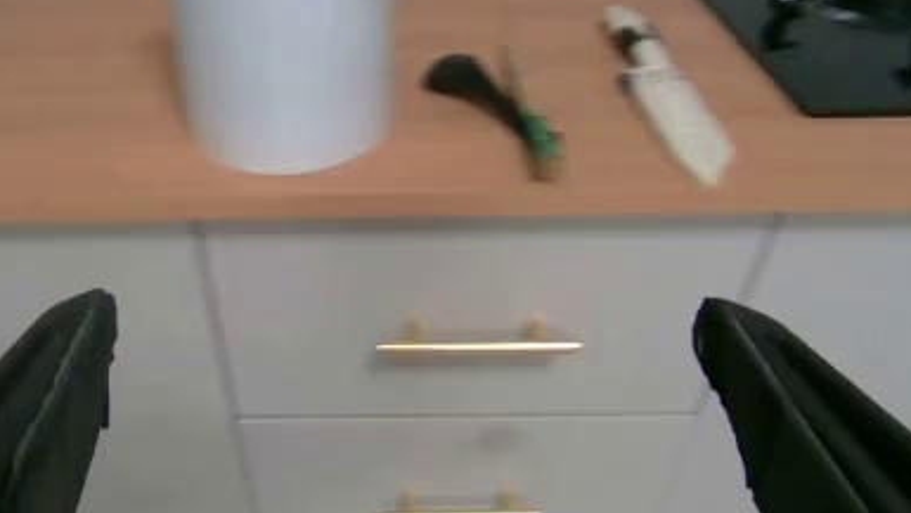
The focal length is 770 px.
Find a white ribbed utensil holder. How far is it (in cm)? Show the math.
Position in the image: (275, 36)
Edge pixels: (178, 43), (391, 43)
Size in the image = 391 - 178 = 213 px
Actual size ≈ 13.7 cm
Distance from the camera = focal length * actual size / size in the image = 770 * 13.7 / 213 = 49.5 cm
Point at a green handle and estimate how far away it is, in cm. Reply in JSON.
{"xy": [543, 138], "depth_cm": 51.8}
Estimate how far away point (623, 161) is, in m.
0.524
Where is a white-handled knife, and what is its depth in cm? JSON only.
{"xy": [668, 95], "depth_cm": 55.0}
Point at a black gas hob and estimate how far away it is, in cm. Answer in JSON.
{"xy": [902, 8], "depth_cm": 65.1}
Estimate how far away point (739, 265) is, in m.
0.553
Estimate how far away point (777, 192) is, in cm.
49.9
